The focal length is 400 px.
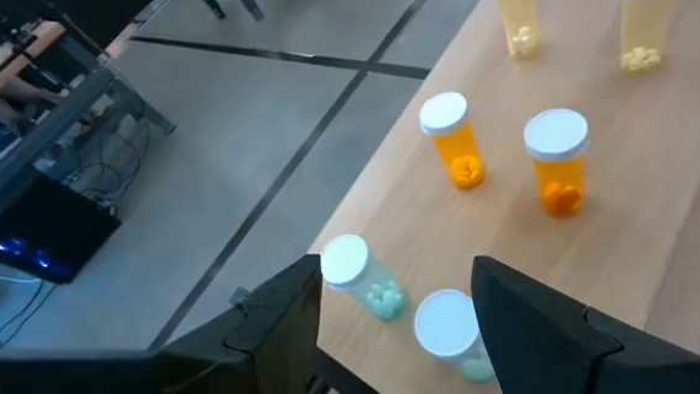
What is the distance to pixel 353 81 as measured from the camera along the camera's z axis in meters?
2.06

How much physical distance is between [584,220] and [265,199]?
1.76 m

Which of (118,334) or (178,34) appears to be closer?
(118,334)

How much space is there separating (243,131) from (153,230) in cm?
71.8

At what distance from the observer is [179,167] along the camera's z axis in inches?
94.23

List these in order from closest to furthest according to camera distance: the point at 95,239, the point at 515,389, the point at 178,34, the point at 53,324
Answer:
the point at 515,389, the point at 53,324, the point at 95,239, the point at 178,34

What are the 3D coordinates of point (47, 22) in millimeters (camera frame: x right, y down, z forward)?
(-1689, -971, 2294)

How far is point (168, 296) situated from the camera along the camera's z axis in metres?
1.84

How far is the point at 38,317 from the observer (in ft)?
7.32

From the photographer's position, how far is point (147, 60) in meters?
3.65

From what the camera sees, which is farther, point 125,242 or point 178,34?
point 178,34

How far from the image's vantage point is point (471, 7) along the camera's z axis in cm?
194.9

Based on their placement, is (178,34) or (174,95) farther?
(178,34)

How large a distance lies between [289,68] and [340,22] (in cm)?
42.2

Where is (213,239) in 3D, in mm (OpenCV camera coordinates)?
(-642, 204, 1900)

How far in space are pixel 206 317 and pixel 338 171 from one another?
82.9cm

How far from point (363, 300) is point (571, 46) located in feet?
0.75

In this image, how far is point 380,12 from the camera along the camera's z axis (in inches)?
91.04

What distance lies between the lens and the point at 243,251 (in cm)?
177.0

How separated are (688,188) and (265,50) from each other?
281.4 centimetres

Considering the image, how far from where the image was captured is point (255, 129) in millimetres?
2246

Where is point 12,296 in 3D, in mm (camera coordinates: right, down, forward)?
(-2054, 607, 2477)

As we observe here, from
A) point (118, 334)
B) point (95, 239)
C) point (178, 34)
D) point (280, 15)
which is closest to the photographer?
point (118, 334)
